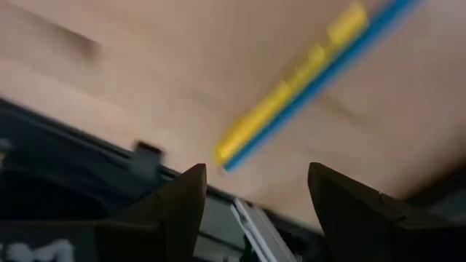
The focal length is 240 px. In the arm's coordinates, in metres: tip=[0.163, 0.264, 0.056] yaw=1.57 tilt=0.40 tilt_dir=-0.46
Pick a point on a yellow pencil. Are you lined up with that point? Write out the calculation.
Yellow pencil: pixel (292, 92)
Spot straight below the gripper: (268, 95)
Gap right in the image ≈ 0.015 m
Gap up in the image ≈ 0.004 m
Image right, in the arm's axes = (cos(yaw), sin(yaw)) = (cos(1.57), sin(1.57)) = (0.001, 1.000)
Image up, in the arm's axes = (-sin(yaw), cos(yaw)) = (-1.000, 0.001)
Move = gap right × image right + gap up × image up = 0.015 × (0.001, 1.000) + 0.004 × (-1.000, 0.001) = (-0.004, 0.015) m
Goal = tip + move = (0.163, 0.264) + (-0.004, 0.015) = (0.159, 0.279) m
Length of the move = √((-0.004)² + 0.015²) = 0.016 m
Lined up (within 0.02 m)? 0.016 < 0.02, so yes
